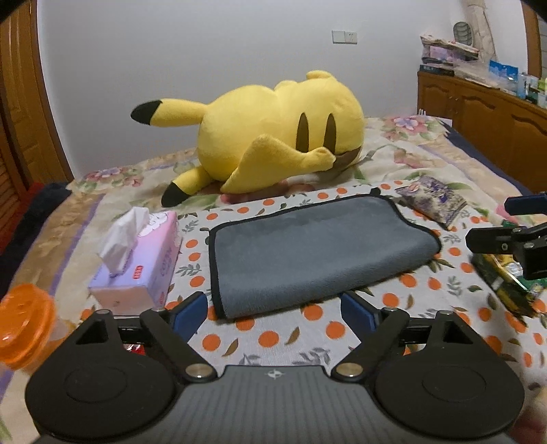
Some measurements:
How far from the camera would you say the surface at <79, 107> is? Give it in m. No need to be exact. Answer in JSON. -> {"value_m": 1.12}
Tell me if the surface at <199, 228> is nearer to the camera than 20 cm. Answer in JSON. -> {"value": false}
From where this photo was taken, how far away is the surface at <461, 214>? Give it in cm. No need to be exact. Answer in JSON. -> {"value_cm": 38}
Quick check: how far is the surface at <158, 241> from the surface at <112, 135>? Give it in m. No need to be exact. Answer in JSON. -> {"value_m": 1.50}
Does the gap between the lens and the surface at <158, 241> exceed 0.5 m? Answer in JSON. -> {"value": false}
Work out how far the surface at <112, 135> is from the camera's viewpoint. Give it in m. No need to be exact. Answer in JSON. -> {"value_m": 1.31}
